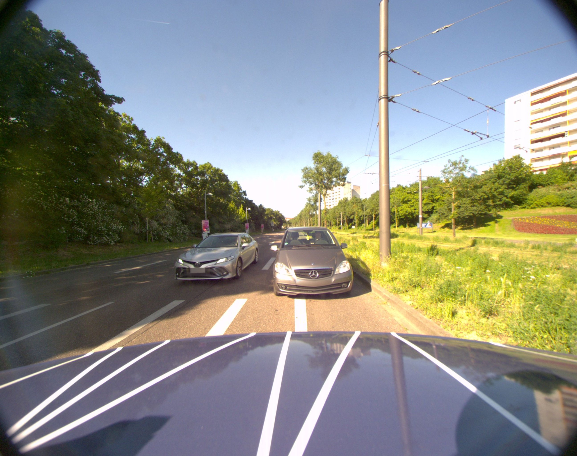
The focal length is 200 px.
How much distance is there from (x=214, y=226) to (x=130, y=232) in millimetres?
17060

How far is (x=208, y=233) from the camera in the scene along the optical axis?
987 inches

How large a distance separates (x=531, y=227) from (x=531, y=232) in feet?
8.11

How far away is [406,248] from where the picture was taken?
1093 cm

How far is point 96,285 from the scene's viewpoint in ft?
22.1

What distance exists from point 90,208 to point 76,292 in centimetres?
1269

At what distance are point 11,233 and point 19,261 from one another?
2963 millimetres

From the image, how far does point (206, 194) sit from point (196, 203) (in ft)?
11.8

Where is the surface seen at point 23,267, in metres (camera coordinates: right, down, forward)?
(-12.01, 1.69, 9.13)

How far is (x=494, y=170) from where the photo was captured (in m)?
36.2

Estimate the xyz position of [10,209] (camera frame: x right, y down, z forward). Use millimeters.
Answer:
(-15126, -1118, 10961)

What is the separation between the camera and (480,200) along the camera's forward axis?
3347cm

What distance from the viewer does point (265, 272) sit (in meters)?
7.89

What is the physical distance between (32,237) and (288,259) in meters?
16.7

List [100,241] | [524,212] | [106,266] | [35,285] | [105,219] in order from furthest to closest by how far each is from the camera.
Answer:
1. [524,212]
2. [105,219]
3. [100,241]
4. [106,266]
5. [35,285]

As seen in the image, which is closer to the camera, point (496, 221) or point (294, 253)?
point (294, 253)

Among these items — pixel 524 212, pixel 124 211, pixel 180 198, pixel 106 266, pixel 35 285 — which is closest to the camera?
pixel 35 285

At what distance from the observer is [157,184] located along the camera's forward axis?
21084mm

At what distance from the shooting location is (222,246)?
8.20 metres

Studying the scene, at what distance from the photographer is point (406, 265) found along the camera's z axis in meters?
6.22

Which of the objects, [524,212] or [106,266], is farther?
[524,212]

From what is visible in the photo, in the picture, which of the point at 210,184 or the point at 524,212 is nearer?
the point at 210,184

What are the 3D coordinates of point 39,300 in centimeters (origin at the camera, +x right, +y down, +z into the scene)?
(-663, 185, 536)
